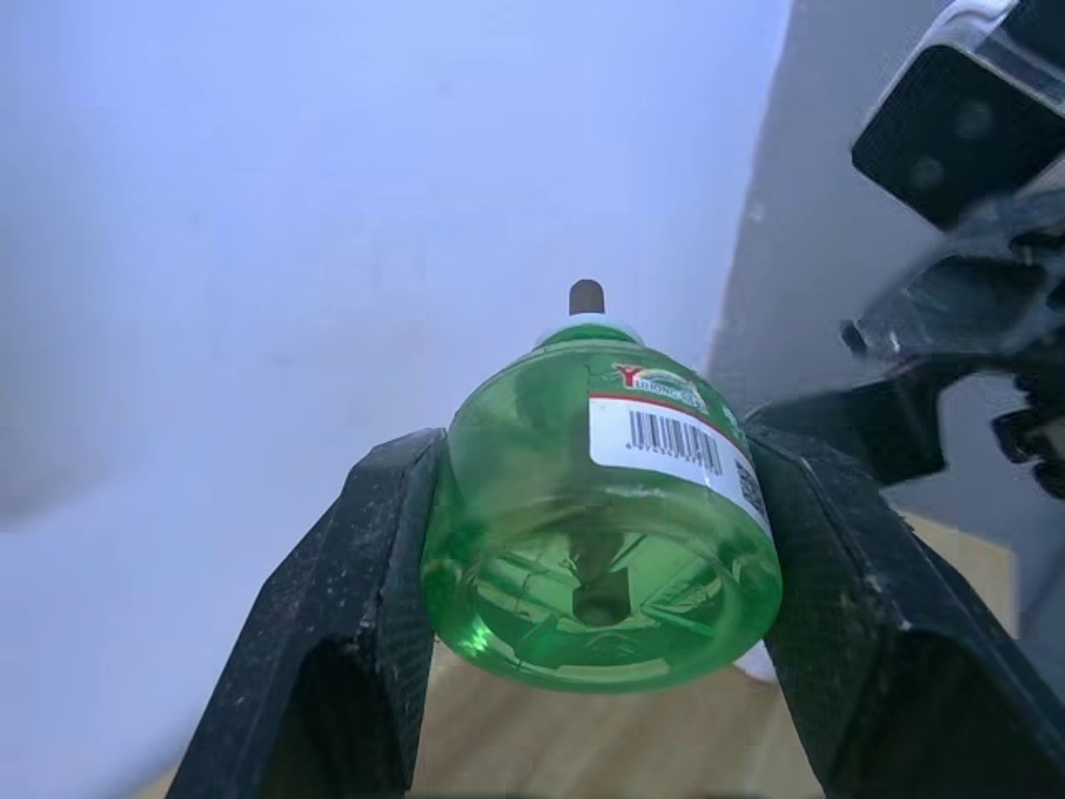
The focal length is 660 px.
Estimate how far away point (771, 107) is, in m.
0.649
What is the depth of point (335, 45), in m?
0.286
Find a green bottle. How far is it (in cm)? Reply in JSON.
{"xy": [604, 510], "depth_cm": 6.8}
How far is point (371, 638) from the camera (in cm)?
6.0
